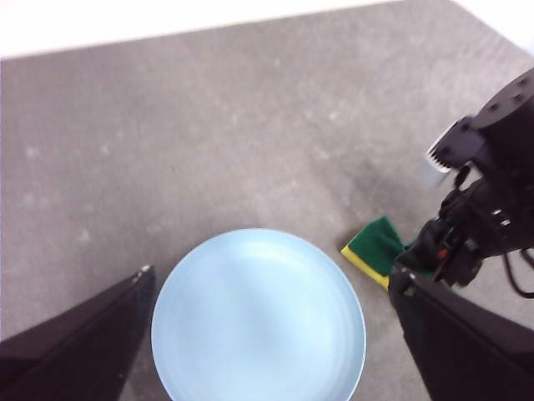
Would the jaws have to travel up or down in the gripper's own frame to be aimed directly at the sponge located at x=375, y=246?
In the end effector's frame, the vertical direction toward the sponge located at x=375, y=246 is down.
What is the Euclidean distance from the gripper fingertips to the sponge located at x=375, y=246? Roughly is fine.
Measured at the fingertips, my distance to the sponge located at x=375, y=246 is 12 in.
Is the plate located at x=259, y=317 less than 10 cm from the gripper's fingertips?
No
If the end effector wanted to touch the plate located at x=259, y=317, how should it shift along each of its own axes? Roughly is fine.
Using the gripper's own axes, the move from the fingertips to the plate located at x=259, y=317 is 1 in left, 7 in down and 8 in forward.
